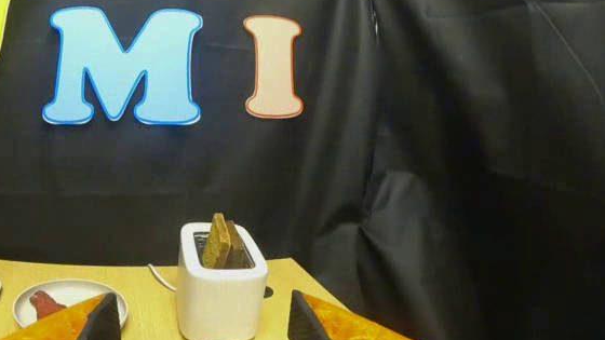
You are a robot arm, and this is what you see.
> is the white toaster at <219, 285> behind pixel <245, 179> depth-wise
no
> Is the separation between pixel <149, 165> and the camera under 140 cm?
yes
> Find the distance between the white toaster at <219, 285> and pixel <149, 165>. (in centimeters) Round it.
41
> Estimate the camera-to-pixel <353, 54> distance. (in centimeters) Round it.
99
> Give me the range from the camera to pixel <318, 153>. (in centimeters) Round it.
95
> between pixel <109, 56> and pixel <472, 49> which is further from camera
pixel <472, 49>
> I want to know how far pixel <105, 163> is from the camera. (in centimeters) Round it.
66
